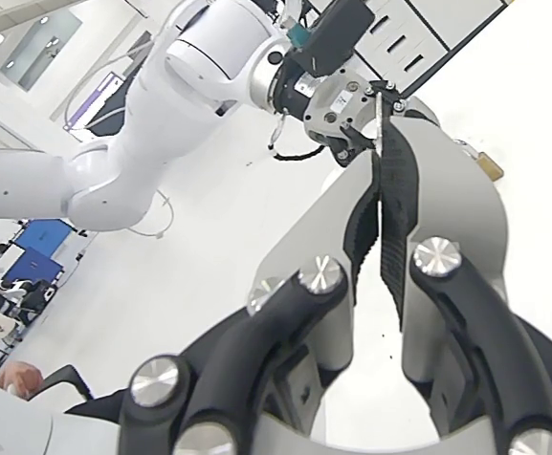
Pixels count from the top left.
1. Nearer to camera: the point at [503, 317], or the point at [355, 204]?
point at [503, 317]
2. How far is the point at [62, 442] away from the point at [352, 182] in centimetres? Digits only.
48.5
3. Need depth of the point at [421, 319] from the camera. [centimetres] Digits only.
9.1
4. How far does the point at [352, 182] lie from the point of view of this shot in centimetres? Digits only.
11.2
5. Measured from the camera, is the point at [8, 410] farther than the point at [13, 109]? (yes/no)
No.
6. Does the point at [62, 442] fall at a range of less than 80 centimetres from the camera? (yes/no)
Yes.
